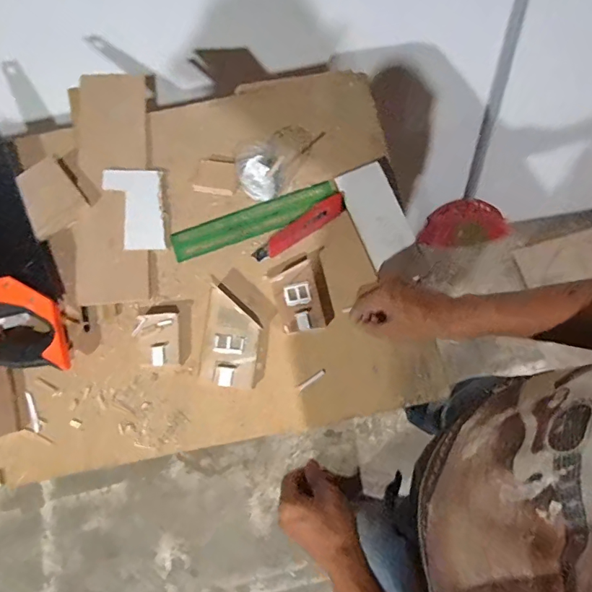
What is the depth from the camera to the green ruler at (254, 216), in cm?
67.0
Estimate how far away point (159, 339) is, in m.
0.612
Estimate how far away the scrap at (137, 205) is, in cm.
66.8
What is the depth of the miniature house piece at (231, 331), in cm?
62.6
